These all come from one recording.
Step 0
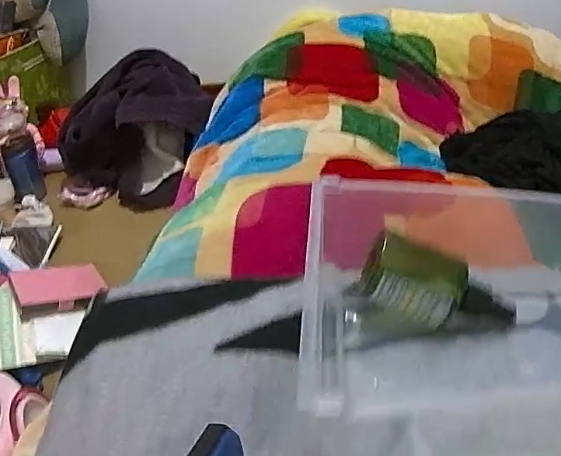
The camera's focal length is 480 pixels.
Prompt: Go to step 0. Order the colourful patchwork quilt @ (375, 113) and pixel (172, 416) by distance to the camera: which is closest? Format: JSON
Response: {"value": "pixel (172, 416)"}

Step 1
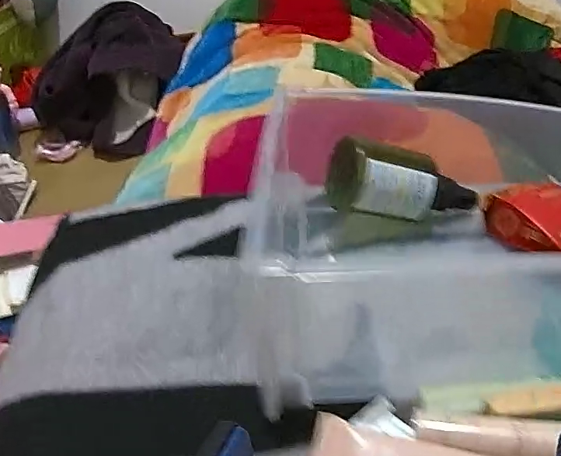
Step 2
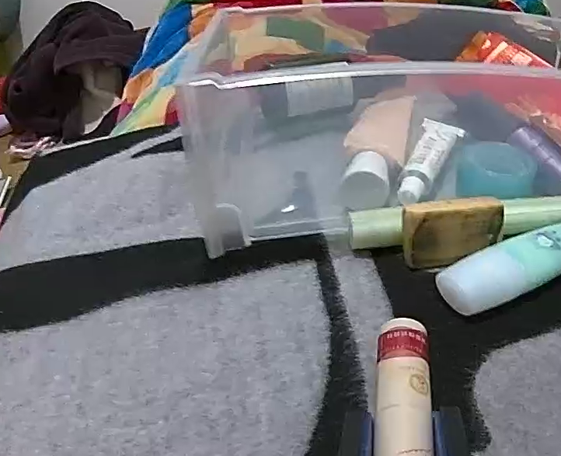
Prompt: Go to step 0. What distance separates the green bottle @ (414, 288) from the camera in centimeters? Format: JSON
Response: {"value_cm": 24.6}

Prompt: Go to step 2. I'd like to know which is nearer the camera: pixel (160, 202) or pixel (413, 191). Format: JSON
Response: {"value": "pixel (413, 191)"}

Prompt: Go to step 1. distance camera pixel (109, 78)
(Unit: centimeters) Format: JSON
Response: {"value_cm": 86.1}

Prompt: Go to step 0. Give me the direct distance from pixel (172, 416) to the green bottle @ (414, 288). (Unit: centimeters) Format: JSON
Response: {"value_cm": 14.2}

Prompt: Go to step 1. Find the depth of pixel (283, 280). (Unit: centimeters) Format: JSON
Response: {"value_cm": 13.8}

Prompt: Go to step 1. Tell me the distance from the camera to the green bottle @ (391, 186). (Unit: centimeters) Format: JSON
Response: {"value_cm": 24.7}

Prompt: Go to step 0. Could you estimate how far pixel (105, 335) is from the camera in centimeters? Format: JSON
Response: {"value_cm": 28.0}

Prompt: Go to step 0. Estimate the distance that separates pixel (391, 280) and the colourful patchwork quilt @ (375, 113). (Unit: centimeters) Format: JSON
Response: {"value_cm": 56.0}

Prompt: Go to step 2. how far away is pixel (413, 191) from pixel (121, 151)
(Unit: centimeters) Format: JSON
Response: {"value_cm": 20.3}

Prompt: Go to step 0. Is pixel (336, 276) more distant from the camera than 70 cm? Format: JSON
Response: {"value": false}

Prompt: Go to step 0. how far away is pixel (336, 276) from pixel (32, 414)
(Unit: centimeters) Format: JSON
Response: {"value_cm": 40.7}

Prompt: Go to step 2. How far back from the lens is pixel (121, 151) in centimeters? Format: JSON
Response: {"value_cm": 30.8}

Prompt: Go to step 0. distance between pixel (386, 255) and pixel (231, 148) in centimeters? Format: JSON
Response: {"value_cm": 53.4}

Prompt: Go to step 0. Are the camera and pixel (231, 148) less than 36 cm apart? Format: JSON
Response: {"value": false}

